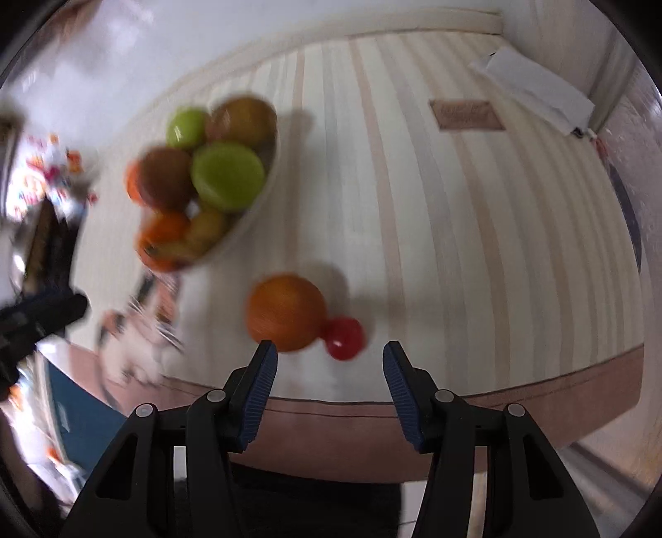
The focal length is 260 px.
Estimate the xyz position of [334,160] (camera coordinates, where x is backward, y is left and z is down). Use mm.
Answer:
(-230, -6, -117)

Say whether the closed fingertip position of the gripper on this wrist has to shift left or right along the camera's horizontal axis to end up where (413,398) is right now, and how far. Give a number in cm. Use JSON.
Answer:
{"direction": "right", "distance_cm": 2.6}

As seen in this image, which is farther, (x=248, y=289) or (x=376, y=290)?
(x=248, y=289)

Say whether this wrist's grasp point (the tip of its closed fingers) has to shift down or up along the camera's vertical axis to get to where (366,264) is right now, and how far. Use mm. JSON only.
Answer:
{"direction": "up", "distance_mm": 50}

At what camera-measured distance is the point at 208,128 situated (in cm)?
18.6

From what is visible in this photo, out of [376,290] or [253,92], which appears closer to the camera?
[376,290]

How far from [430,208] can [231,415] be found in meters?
0.201

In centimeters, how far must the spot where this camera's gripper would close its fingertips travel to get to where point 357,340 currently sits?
5.1

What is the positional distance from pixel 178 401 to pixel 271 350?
219 millimetres

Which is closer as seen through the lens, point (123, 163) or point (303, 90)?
point (303, 90)

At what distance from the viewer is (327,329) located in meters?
0.178

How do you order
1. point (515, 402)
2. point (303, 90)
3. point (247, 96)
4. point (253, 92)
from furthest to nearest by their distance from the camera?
point (253, 92) → point (303, 90) → point (247, 96) → point (515, 402)

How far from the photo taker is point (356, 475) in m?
0.169

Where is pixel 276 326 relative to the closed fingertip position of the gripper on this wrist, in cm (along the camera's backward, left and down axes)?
(-2.9, 3.4, -0.8)

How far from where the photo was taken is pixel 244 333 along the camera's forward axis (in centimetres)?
22.0

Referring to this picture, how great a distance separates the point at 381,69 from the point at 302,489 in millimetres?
479

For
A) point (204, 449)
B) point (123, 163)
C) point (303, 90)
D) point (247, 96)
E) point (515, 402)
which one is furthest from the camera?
point (123, 163)

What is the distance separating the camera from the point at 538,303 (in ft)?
0.512

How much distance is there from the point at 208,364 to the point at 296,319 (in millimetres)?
132

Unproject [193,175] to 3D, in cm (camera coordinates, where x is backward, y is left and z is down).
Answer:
(-17.7, 11.2, -8.7)

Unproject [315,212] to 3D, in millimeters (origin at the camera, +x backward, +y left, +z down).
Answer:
(-224, 12, -62)

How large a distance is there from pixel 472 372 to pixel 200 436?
18.3 centimetres

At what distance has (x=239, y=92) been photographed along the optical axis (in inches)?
12.17

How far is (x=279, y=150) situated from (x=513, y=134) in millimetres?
258

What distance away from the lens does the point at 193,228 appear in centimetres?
20.4

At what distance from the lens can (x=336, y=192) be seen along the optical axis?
0.222 metres

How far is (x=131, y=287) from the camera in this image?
0.288 m
